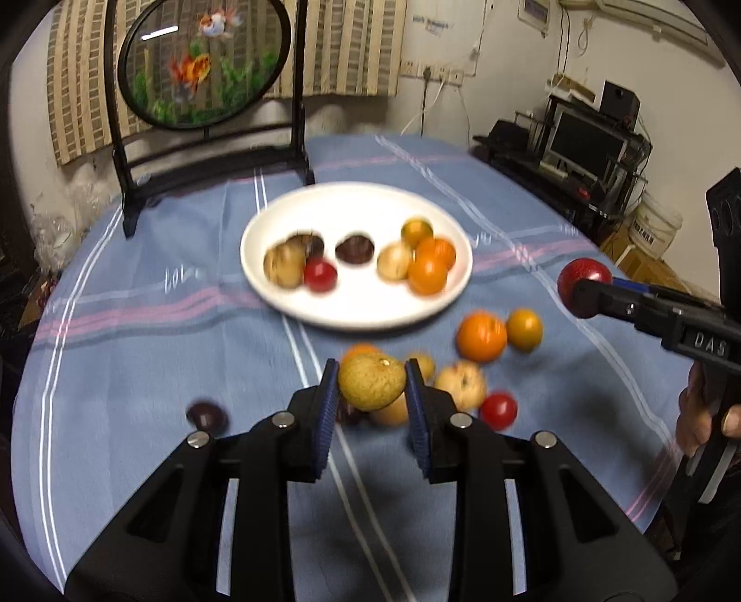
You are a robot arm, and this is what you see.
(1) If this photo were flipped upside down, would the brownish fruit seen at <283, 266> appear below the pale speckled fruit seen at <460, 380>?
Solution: yes
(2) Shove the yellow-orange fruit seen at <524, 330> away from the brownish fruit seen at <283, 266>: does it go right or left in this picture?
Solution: right
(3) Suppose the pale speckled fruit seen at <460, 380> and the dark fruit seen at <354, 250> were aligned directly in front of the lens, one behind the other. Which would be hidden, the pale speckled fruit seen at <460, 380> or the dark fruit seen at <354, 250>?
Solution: the dark fruit
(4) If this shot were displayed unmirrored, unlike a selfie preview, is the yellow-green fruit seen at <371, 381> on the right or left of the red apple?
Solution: left
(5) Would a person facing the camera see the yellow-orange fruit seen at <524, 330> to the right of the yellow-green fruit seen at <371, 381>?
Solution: no
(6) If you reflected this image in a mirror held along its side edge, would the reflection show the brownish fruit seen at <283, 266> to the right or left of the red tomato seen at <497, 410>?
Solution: right
